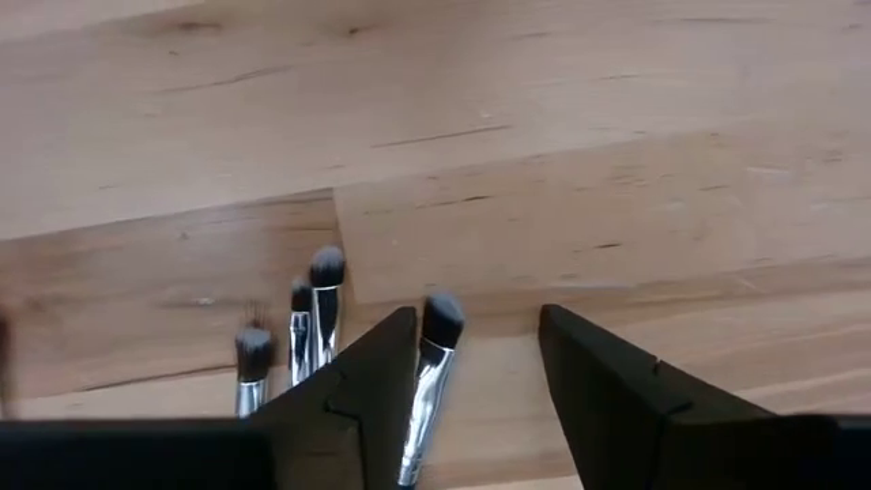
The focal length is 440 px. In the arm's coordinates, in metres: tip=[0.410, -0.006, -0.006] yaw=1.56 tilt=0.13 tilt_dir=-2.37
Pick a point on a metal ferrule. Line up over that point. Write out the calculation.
Metal ferrule: pixel (301, 319)
Going straight down, the gripper lands at: (487, 313)
Offset right in the picture ≈ -0.048 m
Offset up in the picture ≈ -0.003 m
Picture right, in the arm's axes = (cos(yaw), sin(yaw)) = (cos(1.56), sin(1.56)) = (0.011, 1.000)
Picture up, in the arm's axes = (-sin(yaw), cos(yaw)) = (-1.000, 0.011)
Move = offset right × picture right + offset up × picture up = -0.048 × (0.011, 1.000) + (-0.003) × (-1.000, 0.011) = (0.002, -0.048) m
Target = tip + move = (0.410, -0.006) + (0.002, -0.048) = (0.412, -0.054) m
Distance to move = √(0.002² + (-0.048)²) = 0.048 m
Lined up to begin with (within 0.02 m)? 0.048 ≥ 0.02, so no
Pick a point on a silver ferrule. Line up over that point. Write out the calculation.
Silver ferrule: pixel (437, 355)
Going straight down, the gripper lands at: (487, 313)
Offset right in the picture ≈ -0.012 m
Offset up in the picture ≈ -0.011 m
Picture right, in the arm's axes = (cos(yaw), sin(yaw)) = (cos(1.56), sin(1.56)) = (0.011, 1.000)
Picture up, in the arm's axes = (-sin(yaw), cos(yaw)) = (-1.000, 0.011)
Move = offset right × picture right + offset up × picture up = -0.012 × (0.011, 1.000) + (-0.011) × (-1.000, 0.011) = (0.011, -0.012) m
Target = tip + move = (0.410, -0.006) + (0.011, -0.012) = (0.421, -0.018) m
Distance to move = √(0.011² + (-0.012)²) = 0.016 m
Lined up to begin with (within 0.02 m)? 0.016 < 0.02, so yes
